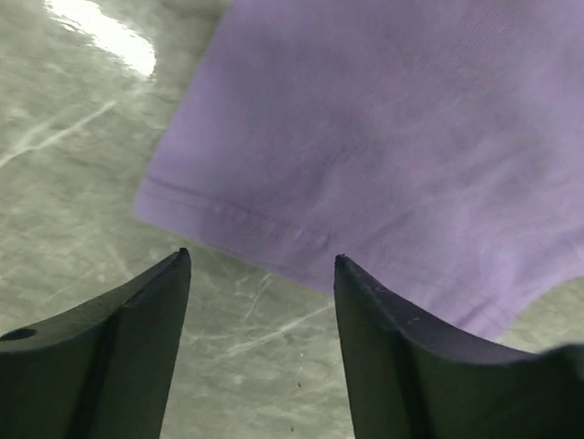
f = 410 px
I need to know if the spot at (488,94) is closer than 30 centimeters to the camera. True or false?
True.
